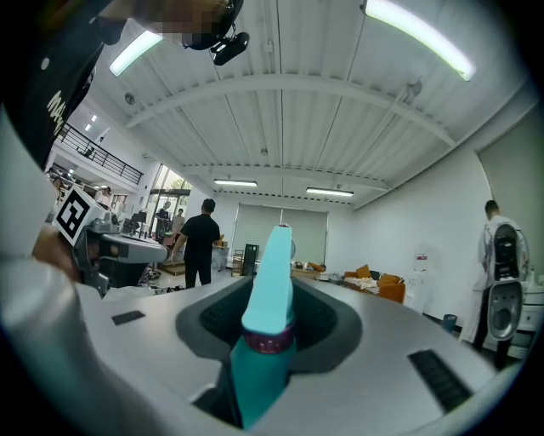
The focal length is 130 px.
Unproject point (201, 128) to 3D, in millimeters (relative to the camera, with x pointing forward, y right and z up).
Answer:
(1786, -1239, 1499)

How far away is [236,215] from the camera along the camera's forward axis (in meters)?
4.733

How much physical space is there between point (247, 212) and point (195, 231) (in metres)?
3.422

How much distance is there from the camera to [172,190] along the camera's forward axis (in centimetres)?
549.4

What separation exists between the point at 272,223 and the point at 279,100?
375.4 cm

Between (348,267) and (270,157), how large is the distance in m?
4.200

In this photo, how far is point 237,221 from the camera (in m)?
4.713

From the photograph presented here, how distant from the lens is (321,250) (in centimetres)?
431.2

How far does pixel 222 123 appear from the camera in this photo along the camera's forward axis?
5.571ft

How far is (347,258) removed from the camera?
391.8cm

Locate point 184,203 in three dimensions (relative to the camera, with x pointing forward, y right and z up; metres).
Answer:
(5.374, -4.183, 0.574)

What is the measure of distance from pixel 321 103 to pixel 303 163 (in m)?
1.392

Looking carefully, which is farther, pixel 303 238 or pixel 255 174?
pixel 303 238

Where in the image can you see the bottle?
[268,317]

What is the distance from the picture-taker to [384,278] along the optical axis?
221.9 centimetres

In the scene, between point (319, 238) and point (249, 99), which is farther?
point (319, 238)

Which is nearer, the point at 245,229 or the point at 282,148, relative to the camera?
the point at 282,148

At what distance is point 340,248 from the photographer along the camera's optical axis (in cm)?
405.4
